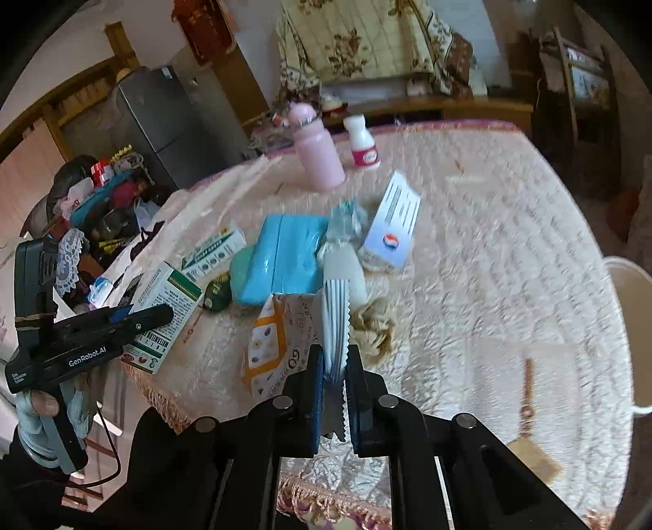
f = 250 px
Relative to the camera, point 272,316 sits at a depth of 0.181 meters.
From the lens, point 283,374 is about 0.150 meters away.
Relative to point 272,161, point 225,106 is further back by 0.883 meters.
Along the camera's viewing axis, point 120,267 is 0.670 meters out.
Point 477,222 has a depth from the camera of 0.258 meters.
